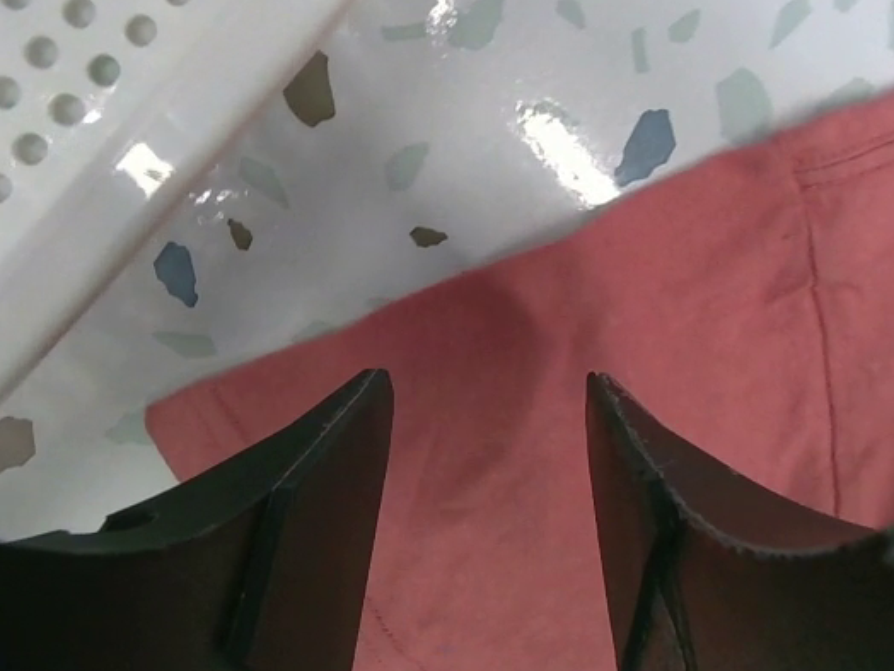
Prompt: Does the end effector need a leftward or rightward shift to align with the red fabric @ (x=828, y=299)? Use a full sentence.
Response: To reach the red fabric, the hand has to go right.

Prompt: How far ahead of the fingertips is the red fabric, measured along the gripper's pointing direction, in inches? Use a full sentence.
Response: Moving straight along its axis, the tool tip reaches the level of the red fabric after 1.6 inches.

